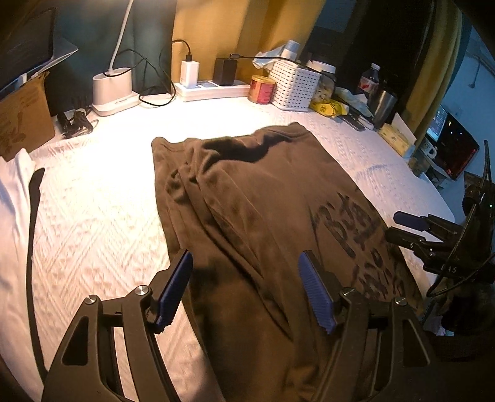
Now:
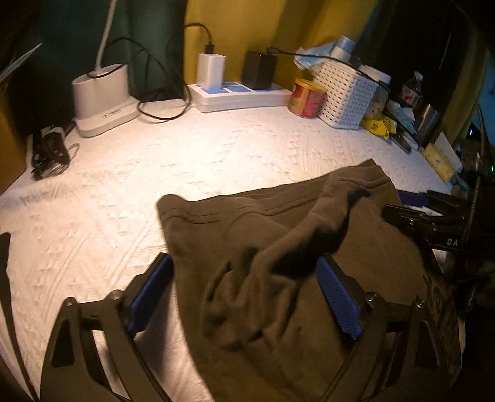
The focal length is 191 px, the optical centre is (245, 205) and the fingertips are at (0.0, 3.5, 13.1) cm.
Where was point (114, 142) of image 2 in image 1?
[123, 119]
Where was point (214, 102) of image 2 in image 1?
[191, 94]
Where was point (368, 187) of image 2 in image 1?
[289, 136]
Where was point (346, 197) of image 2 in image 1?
[263, 138]
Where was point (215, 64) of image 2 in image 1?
[192, 68]
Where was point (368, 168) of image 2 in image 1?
[291, 125]
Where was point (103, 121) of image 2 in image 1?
[114, 106]
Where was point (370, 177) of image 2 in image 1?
[292, 130]
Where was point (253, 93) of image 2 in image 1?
[219, 87]
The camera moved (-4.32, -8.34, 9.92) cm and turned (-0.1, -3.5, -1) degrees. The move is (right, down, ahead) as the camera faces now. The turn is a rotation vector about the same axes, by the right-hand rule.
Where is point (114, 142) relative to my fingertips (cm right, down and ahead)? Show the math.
In image 1: (123, 119)
Lens distortion: too large to triangulate
Estimated depth ≈ 17.3 cm
Right of the camera ≈ -15.1 cm
Down from the camera ≈ -7.3 cm
Offset = (right, down, depth) - fingertips = (-15.1, -7.3, 17.3) - (0.0, 3.5, 13.1) = (-15.1, -10.8, 4.2) cm
Between the fingers? no
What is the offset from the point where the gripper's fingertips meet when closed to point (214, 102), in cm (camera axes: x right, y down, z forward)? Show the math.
In image 1: (191, 94)
Lens distortion: too large to triangulate
Estimated depth ≈ 23.8 cm
Right of the camera ≈ -4.5 cm
Down from the camera ≈ -14.4 cm
Offset = (right, down, depth) - fingertips = (-4.5, -14.4, 23.8) - (0.0, 3.5, 13.1) = (-4.5, -17.9, 10.7) cm
Between the fingers? no
